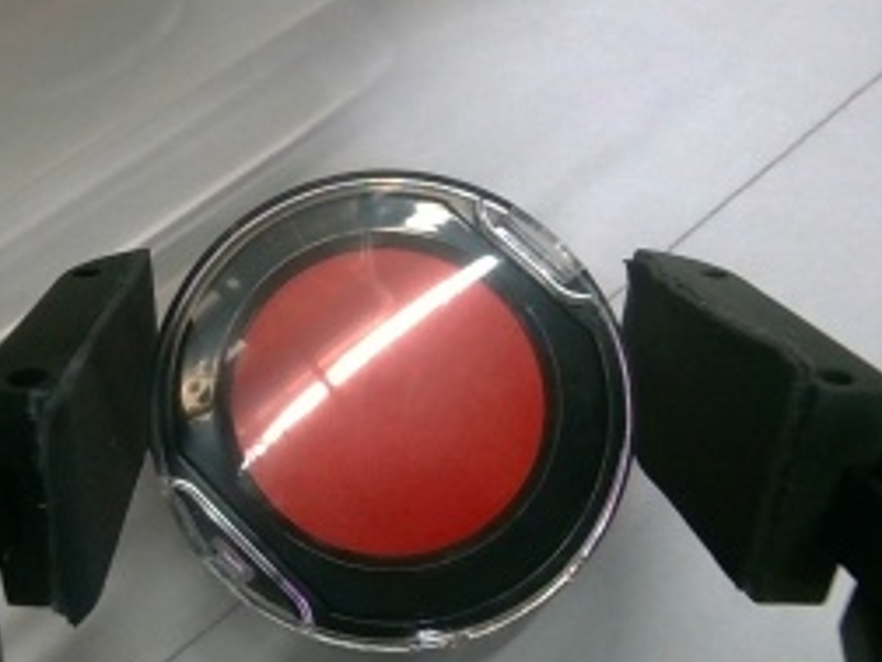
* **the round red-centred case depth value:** 8.8 cm
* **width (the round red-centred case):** 5.4 cm
